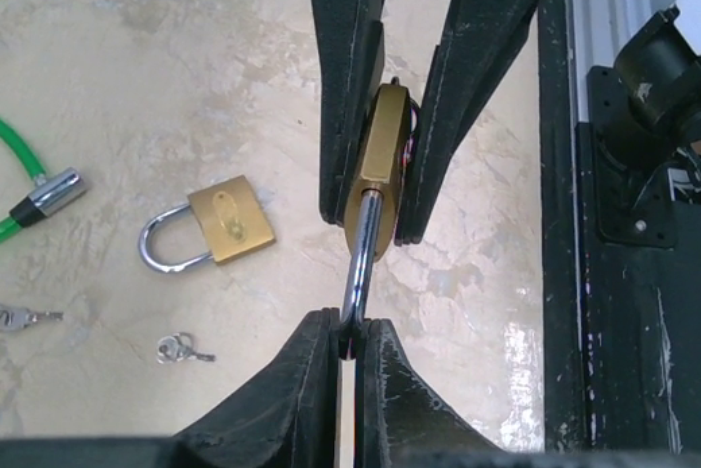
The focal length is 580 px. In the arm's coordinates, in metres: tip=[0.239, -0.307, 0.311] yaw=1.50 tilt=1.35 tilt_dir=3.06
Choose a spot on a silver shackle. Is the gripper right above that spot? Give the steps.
Silver shackle: pixel (359, 266)
Spot straight below the gripper: (353, 326)
Gap right in the image ~ 0.000 m
Gap up in the image ~ 0.008 m
Image right, in the arm's axes = (cos(yaw), sin(yaw)) = (cos(1.50), sin(1.50)) = (0.071, 0.997)
Image up, in the arm's axes = (-sin(yaw), cos(yaw)) = (-0.997, 0.071)
Move = gap right * image right + gap up * image up = 0.000 * (0.071, 0.997) + 0.008 * (-0.997, 0.071) = (-0.008, 0.001) m
New position = tip + move = (0.239, -0.307) + (-0.008, 0.001) = (0.231, -0.306) m
Length of the move = sqrt((-0.008)**2 + 0.001**2) = 0.008 m
Lined up (within 0.02 m)? 0.008 < 0.02, so yes
